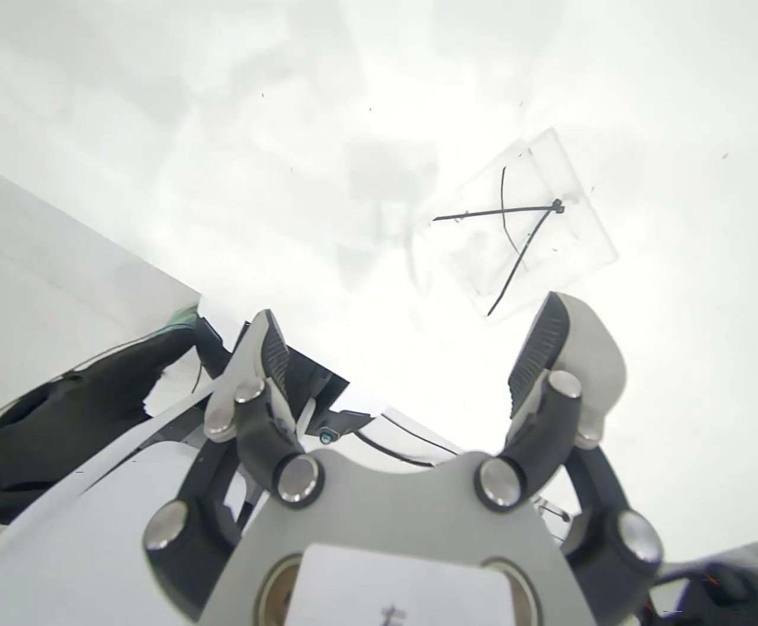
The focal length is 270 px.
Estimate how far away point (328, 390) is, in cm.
71.4
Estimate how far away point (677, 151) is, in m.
0.172
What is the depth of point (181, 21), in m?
0.177
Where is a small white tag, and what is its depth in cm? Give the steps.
Location: (340, 585)
Edges: (295, 585), (508, 585)
Size in pixels = 508 - 295 = 213 px
Real size: about 3.8 cm
Depth = focal length * real size / size in pixels = 270 * 3.8 / 213 = 4.8 cm
